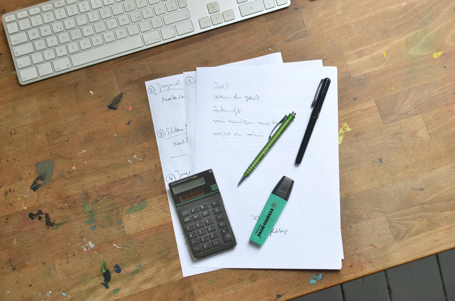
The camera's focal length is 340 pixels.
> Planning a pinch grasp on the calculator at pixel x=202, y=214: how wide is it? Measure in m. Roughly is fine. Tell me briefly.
Somewhere near 0.07 m.
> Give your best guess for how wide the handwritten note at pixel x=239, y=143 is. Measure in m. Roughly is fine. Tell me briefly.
Something like 0.21 m.
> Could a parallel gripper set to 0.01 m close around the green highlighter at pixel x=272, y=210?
No
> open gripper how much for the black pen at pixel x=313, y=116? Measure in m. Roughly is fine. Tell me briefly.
Approximately 0.01 m.
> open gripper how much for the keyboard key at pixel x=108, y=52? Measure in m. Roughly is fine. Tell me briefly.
About 0.11 m.
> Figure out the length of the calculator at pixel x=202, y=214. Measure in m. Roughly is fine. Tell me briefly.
It comes to about 0.12 m.
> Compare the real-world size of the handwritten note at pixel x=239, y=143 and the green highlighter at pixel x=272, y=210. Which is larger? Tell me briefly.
The handwritten note comes out bigger.
